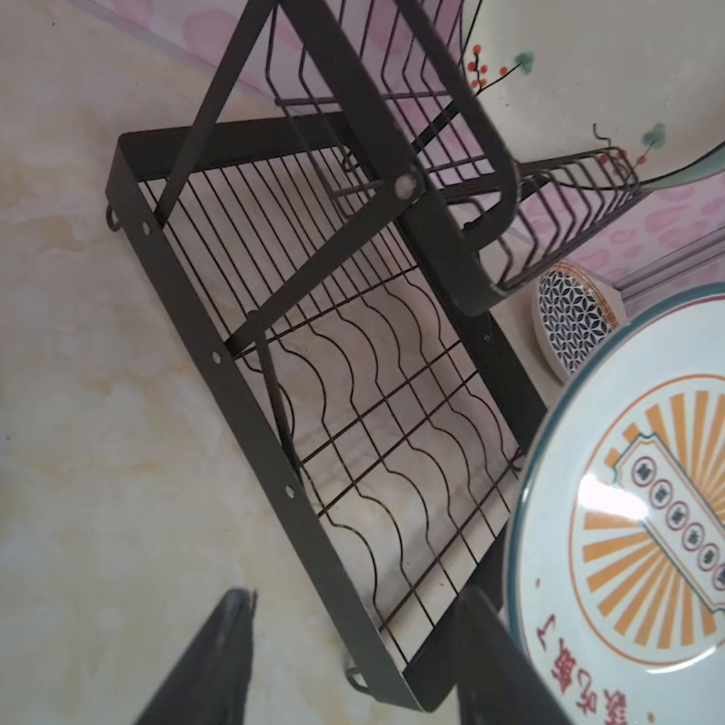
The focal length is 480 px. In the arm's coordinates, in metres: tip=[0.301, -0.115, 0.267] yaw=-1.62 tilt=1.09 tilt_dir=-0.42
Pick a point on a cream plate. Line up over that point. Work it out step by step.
Cream plate: pixel (650, 25)
Going straight down, the gripper lands at: (105, 619)
Gap right in the picture ≈ 0.170 m
Gap up in the picture ≈ 0.276 m
Picture right, in the arm's axes = (cos(yaw), sin(yaw)) = (cos(-1.62), sin(-1.62)) = (-0.049, -0.999)
Picture up, in the arm's axes = (-sin(yaw), cos(yaw)) = (0.999, -0.049)
Move = gap right * picture right + gap up * picture up = 0.170 * (-0.049, -0.999) + 0.276 * (0.999, -0.049) = (0.267, -0.183) m
Goal = tip + move = (0.301, -0.115) + (0.267, -0.183) = (0.568, -0.298) m
Distance to move = sqrt(0.267^2 + (-0.183)^2) = 0.324 m
Already lined up (within 0.02 m)? 0.324 >= 0.02, so no
